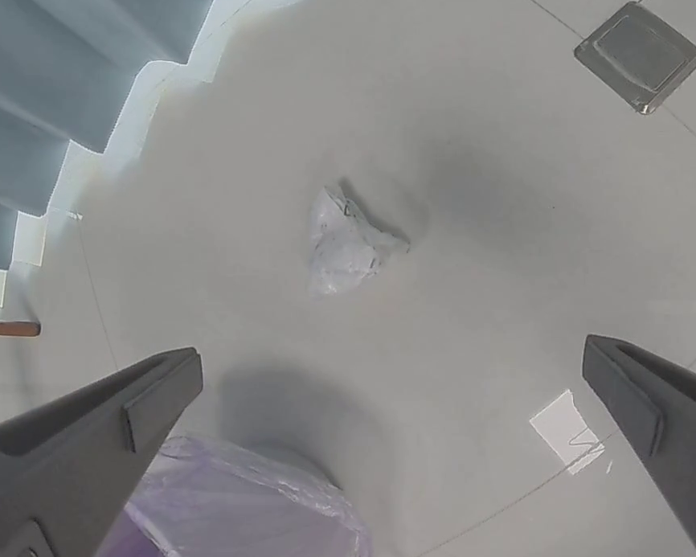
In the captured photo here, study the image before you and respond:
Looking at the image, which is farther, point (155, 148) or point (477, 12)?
point (155, 148)

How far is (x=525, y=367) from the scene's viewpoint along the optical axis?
40.1 centimetres

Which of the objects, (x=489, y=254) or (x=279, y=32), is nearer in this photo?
(x=489, y=254)

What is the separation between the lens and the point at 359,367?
0.473 metres

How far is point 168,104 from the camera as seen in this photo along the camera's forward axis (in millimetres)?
650

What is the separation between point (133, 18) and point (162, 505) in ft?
1.923

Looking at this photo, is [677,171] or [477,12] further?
[477,12]

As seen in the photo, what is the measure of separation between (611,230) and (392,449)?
1.055 ft

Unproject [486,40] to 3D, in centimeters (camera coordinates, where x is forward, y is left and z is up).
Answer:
(43.2, -17.0, 28.5)

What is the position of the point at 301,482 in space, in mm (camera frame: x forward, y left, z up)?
(321, 37, -158)

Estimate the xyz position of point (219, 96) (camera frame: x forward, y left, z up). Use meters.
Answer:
(0.600, 0.209, 0.273)

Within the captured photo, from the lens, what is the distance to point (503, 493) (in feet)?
1.318

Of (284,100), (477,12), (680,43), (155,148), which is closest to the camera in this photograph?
(680,43)

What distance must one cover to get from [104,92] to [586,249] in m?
0.752

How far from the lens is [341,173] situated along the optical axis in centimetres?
49.9

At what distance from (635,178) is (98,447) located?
46.2 cm

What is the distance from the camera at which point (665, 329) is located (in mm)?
345

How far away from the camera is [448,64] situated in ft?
1.481

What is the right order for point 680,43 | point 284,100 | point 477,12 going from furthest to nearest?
point 284,100 → point 477,12 → point 680,43

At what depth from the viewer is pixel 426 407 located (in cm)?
43.9

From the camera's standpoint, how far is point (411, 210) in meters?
0.459

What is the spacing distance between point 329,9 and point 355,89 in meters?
0.161

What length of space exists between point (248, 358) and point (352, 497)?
0.666 feet
